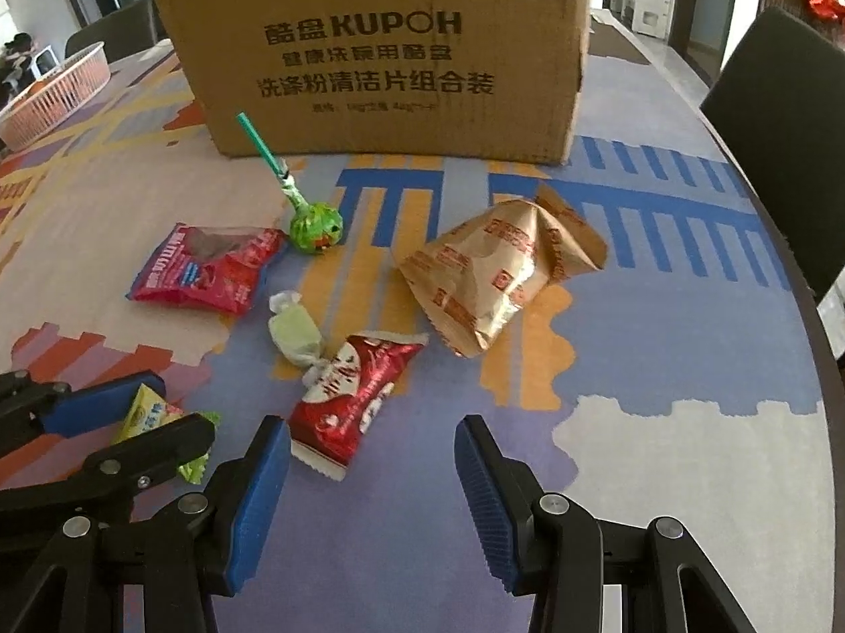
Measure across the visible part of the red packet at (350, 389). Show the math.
Real size ≈ 2.4 cm
Opposite edges: (322, 372), (379, 407)
Size in the image = √((379 − 322)² + (407 − 372)²) = 67 px
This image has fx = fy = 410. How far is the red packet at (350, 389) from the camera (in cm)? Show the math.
Distance from the camera = focal length × real size / size in the image = 410 × 2.4 / 67 = 14.7 cm
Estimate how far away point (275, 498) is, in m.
0.10
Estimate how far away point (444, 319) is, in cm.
14.9
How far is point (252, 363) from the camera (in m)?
0.17
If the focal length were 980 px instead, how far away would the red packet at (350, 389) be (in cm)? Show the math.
Distance from the camera = focal length × real size / size in the image = 980 × 2.4 / 67 = 35.1 cm
